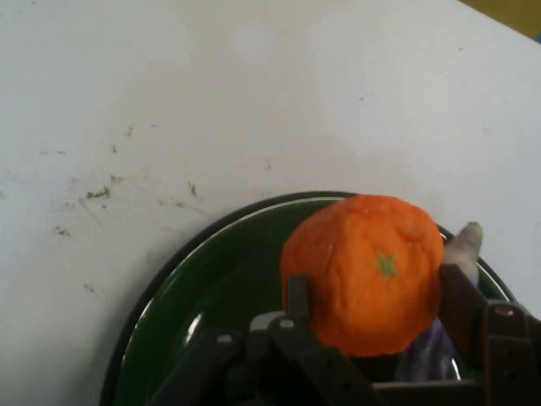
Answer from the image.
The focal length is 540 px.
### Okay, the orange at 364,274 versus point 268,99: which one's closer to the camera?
The orange at 364,274.

